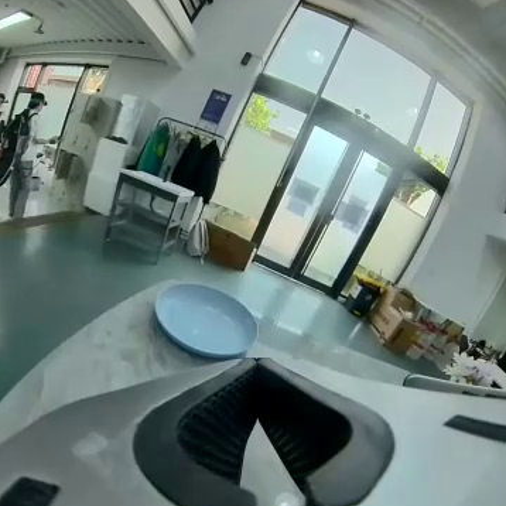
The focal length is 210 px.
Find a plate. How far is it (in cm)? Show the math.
Position in the image: (205, 318)
Endpoints: (154, 305), (256, 339)
Span in pixels = sqrt((256 - 154)^2 + (339 - 305)^2) = 108 px
Real span ≈ 24.6 cm
Distance = focal length * real span / span in pixels = 210 * 24.6 / 108 = 47.8 cm
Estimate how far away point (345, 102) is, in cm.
251.3
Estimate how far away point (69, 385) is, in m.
0.212
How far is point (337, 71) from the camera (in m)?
2.392
